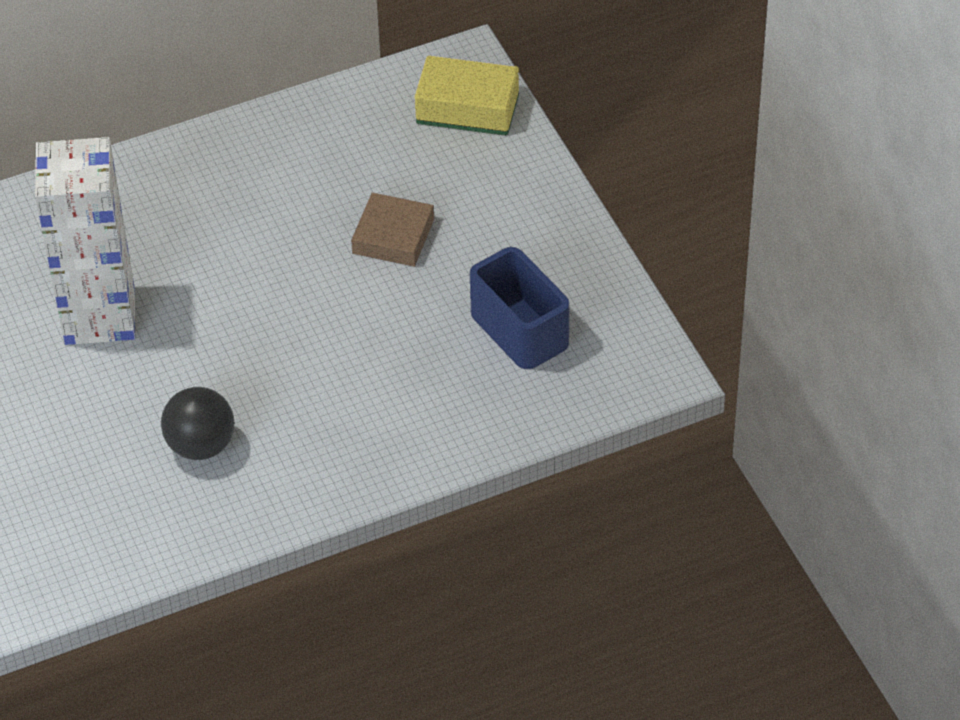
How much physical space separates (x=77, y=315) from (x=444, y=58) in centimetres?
47.6

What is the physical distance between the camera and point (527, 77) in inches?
167.98

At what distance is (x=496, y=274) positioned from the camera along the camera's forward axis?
274.6 cm

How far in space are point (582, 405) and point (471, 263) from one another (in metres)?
0.20

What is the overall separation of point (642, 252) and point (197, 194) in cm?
127.8

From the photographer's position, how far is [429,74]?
2.91 m

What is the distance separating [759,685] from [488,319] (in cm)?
102.1

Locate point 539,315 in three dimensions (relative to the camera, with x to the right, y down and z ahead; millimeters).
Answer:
(56, -42, 2756)

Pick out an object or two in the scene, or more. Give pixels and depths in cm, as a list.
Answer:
- ball (197,423): 261.0 cm

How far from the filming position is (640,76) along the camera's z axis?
4.26m

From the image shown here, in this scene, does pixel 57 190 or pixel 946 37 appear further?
pixel 946 37

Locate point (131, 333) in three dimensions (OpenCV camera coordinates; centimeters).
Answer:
(-32.7, -2.5, 274.4)

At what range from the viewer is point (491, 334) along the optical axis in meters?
2.74

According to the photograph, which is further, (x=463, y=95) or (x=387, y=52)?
(x=387, y=52)

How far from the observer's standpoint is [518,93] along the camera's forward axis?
294.3 cm

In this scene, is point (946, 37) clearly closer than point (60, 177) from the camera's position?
No

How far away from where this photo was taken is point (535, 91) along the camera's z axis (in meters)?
4.25

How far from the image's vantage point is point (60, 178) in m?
2.60
